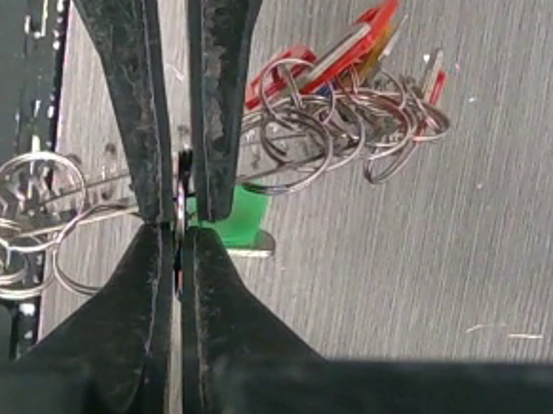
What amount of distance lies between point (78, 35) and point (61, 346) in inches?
13.00

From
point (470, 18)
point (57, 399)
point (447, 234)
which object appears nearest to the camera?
point (57, 399)

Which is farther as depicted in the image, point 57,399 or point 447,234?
point 447,234

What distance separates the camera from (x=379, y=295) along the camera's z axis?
0.415 m

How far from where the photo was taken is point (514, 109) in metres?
0.388

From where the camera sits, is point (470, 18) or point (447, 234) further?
point (447, 234)

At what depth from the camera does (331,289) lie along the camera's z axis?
0.416 meters

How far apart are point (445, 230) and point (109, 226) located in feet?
0.595

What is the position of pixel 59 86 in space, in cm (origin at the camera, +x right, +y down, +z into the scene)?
(-11.9, -6.6, 39.5)

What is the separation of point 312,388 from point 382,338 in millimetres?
395

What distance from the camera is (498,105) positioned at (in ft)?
1.274

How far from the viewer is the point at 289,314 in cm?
42.0

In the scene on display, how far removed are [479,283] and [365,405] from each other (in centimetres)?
39.2

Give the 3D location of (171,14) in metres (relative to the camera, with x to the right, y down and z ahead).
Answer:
(-0.054, -0.100, 0.379)

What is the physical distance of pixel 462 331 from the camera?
418 millimetres

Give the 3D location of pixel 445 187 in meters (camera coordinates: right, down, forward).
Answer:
(0.086, -0.011, 0.400)

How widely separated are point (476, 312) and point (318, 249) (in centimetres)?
8.9

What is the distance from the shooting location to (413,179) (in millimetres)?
399

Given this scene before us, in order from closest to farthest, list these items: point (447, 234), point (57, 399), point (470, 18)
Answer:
point (57, 399)
point (470, 18)
point (447, 234)

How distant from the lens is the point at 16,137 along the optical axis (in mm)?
402

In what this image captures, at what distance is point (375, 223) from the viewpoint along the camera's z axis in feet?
1.332

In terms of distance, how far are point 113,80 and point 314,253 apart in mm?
304
